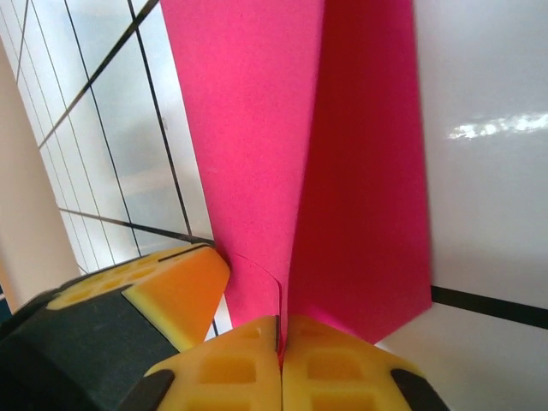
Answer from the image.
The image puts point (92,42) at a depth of 0.197m.
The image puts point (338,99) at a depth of 0.076m.
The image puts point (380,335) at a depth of 0.088m.
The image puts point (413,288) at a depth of 0.076m.
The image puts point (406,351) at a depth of 0.084m.
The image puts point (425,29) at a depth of 0.060m.
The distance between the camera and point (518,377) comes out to 0.065m.
